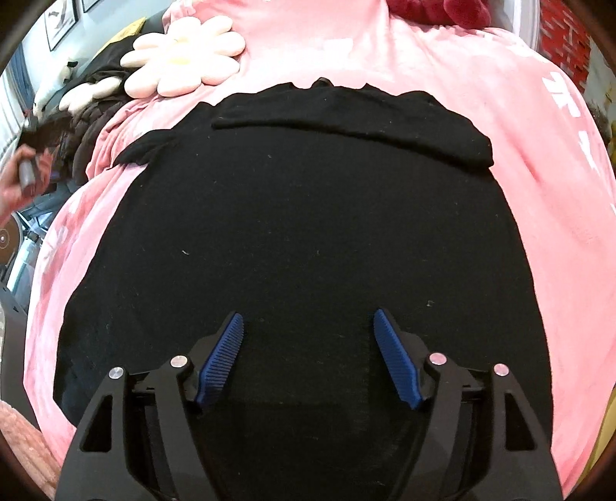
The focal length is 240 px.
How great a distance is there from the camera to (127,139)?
0.483 meters

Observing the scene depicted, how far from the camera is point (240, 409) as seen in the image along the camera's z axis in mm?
101

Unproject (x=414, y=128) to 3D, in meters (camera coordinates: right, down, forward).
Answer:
(0.111, -0.128, 0.209)

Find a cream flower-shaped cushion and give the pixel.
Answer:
(181, 58)

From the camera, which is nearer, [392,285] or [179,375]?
[179,375]

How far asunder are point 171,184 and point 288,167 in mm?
115

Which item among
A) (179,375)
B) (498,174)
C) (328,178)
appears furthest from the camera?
(498,174)

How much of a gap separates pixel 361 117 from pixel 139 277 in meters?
0.255

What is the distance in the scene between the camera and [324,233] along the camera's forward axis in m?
0.152

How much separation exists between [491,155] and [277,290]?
0.251 m

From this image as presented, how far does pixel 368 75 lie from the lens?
1.456 feet

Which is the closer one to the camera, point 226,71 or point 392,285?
point 392,285

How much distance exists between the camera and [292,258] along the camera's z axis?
0.143 metres

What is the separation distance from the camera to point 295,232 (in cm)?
15.3

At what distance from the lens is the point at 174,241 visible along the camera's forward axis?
0.158 metres

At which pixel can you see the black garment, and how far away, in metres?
(300, 231), 0.153 metres

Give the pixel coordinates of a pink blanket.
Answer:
(501, 127)

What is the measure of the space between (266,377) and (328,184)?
13.7 centimetres

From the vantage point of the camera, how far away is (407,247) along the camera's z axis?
0.465 ft

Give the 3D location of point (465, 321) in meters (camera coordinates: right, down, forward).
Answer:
(0.092, 0.042, 0.113)
